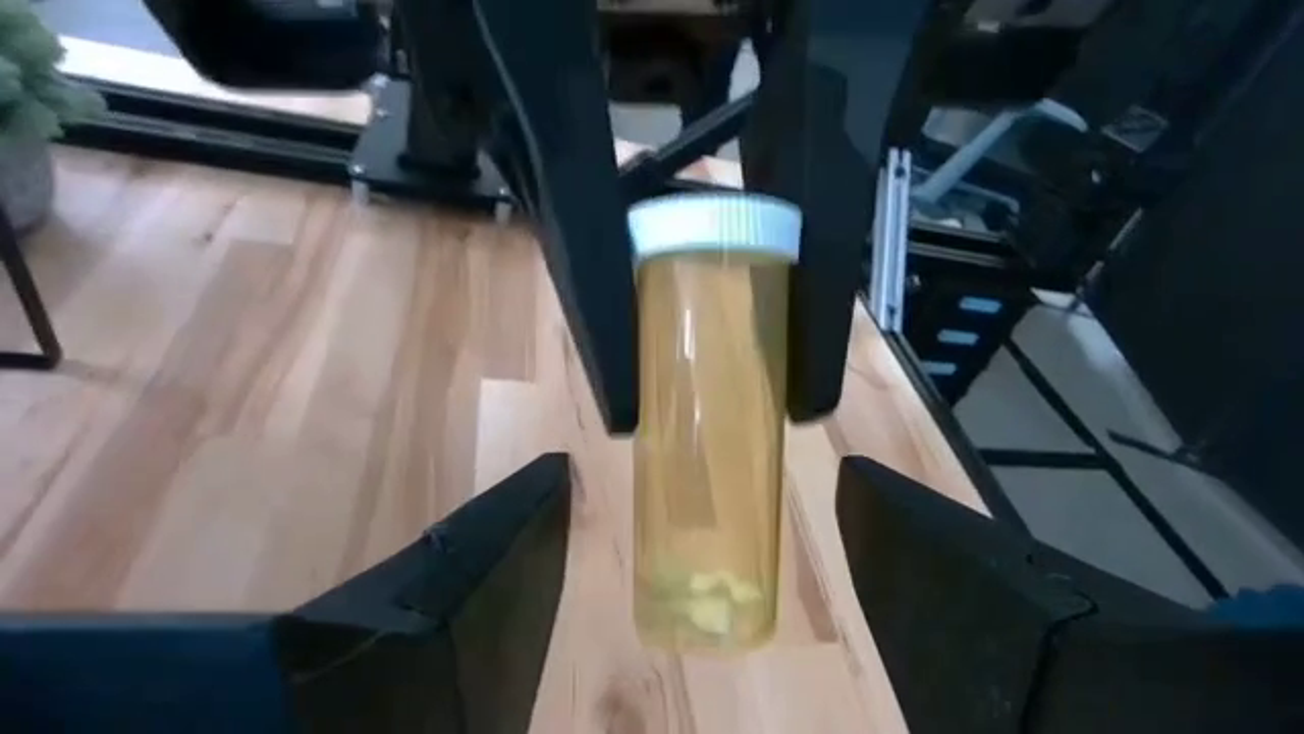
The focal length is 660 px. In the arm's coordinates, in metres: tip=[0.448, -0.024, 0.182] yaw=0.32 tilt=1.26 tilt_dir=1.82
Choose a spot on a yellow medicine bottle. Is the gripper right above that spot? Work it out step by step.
Yellow medicine bottle: pixel (712, 431)
Where the gripper would land: (717, 487)
Error right in the picture ≈ -0.007 m
Error up in the picture ≈ -0.005 m (measured parallel to the ground, though from here the point appears above the landing spot)
Picture right, in the arm's axes = (cos(yaw), sin(yaw)) = (cos(0.32), sin(0.32)) = (0.949, 0.315)
Picture up, in the arm's axes = (-sin(yaw), cos(yaw)) = (-0.315, 0.949)
Move = error right × picture right + error up × picture up = -0.007 × (0.949, 0.315) + (-0.005) × (-0.315, 0.949) = (-0.005, -0.007) m
Target = tip + move = (0.448, -0.024) + (-0.005, -0.007) = (0.443, -0.031) m
Length of the move = √((-0.005)² + (-0.007)²) = 0.009 m
Lined up (within 0.02 m)? 0.009 < 0.02, so yes
